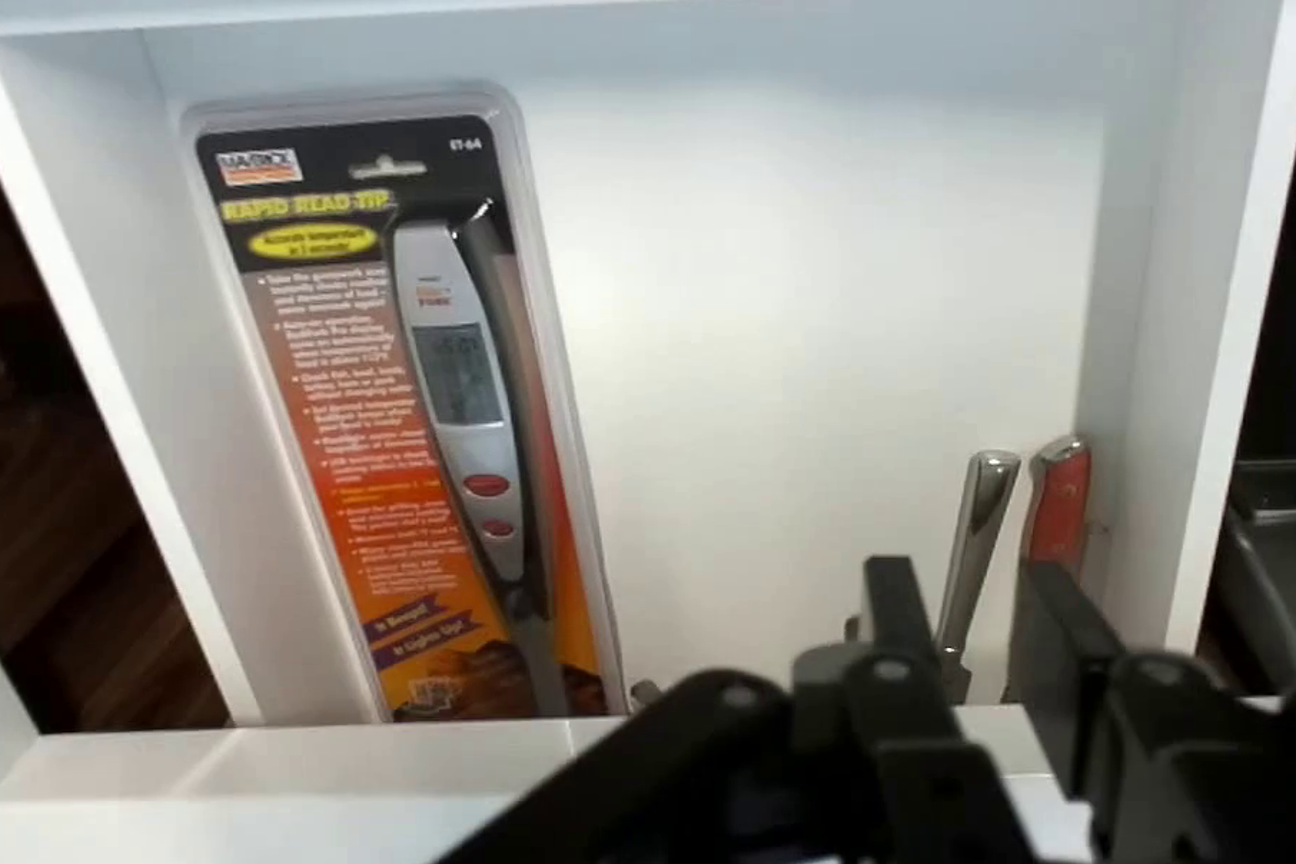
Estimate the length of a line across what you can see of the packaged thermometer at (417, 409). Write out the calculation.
True span ≈ 12.2 cm
Endpoints: (288, 435), (567, 380)
Span in pixels = √((567 − 288)² + (435 − 380)²) = 284 px
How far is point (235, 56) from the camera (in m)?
0.374
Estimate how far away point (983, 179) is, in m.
0.400
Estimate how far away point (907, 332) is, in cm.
43.4
